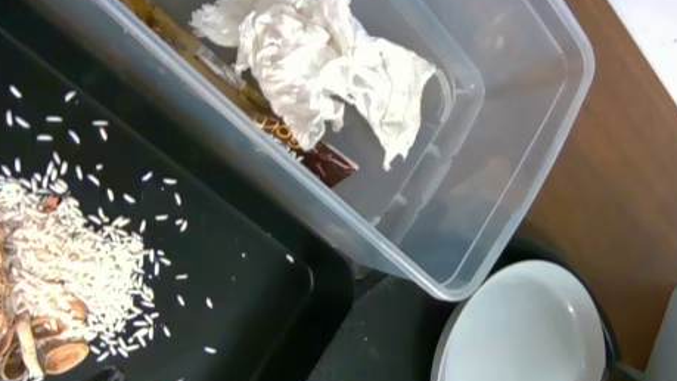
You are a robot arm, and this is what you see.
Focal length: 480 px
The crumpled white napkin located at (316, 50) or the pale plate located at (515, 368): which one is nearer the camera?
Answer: The crumpled white napkin.
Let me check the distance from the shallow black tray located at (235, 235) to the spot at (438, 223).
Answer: Around 12.5 cm.
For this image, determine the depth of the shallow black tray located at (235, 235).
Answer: 28.8 cm or so.
